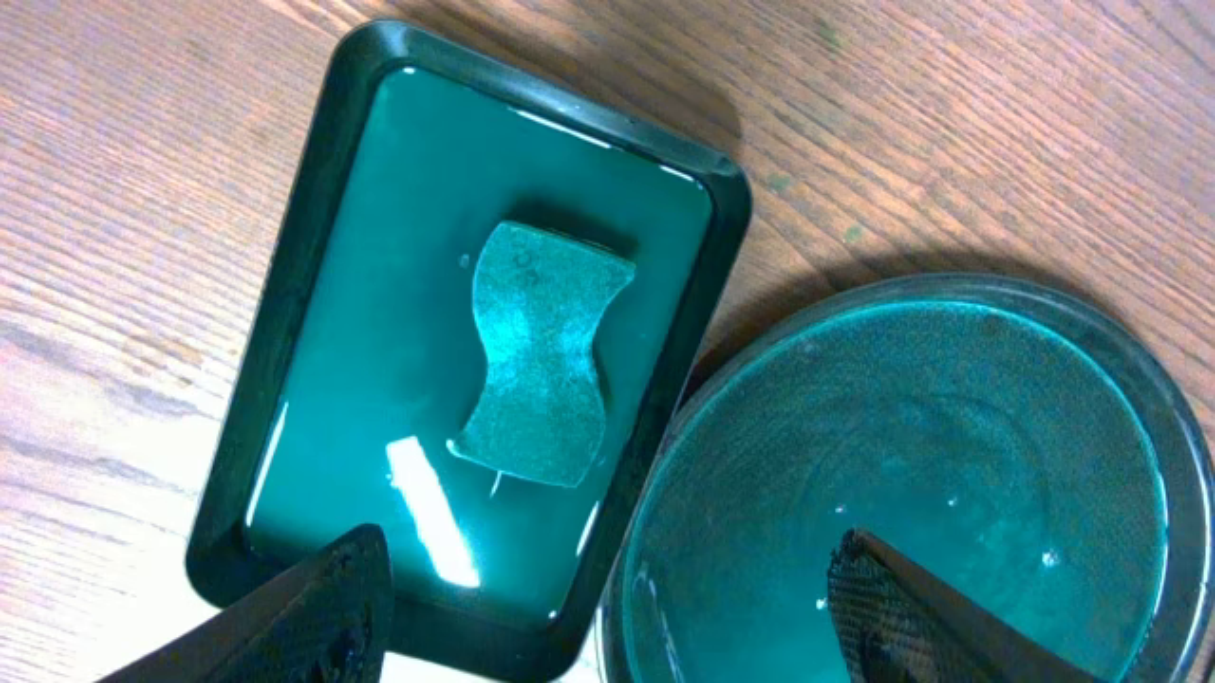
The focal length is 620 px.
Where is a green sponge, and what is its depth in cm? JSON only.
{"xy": [551, 277], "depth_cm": 28.0}
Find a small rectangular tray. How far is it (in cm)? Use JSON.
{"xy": [445, 634], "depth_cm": 31.7}
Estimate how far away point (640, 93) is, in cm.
30.4
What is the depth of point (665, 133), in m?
0.271
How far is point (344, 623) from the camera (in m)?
0.082
